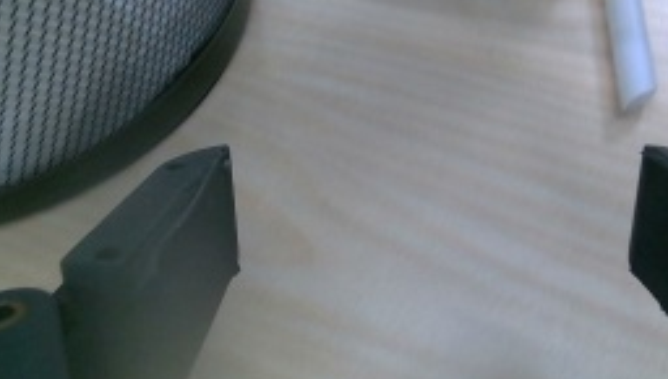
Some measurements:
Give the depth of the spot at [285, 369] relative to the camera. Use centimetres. 15.3 cm.
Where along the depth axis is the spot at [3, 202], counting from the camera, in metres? 0.176 m.
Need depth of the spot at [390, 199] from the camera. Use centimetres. 17.3 cm.
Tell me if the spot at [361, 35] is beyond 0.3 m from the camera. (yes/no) No.
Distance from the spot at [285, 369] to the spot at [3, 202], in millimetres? 98 mm.
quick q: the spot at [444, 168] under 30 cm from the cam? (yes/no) Yes.
